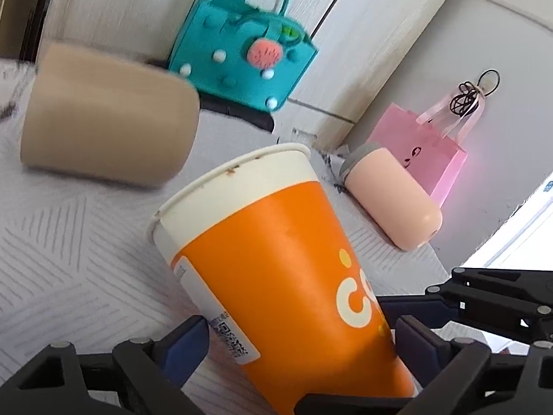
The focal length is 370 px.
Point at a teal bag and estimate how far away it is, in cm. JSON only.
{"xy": [246, 55], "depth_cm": 70.8}
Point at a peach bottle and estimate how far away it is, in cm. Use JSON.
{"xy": [393, 200], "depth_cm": 35.5}
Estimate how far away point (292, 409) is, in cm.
13.7
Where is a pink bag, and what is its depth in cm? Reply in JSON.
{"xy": [422, 153], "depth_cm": 93.2}
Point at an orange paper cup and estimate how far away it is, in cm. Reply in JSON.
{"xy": [290, 276], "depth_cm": 13.1}
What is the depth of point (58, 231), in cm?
16.9
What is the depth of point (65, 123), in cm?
15.7
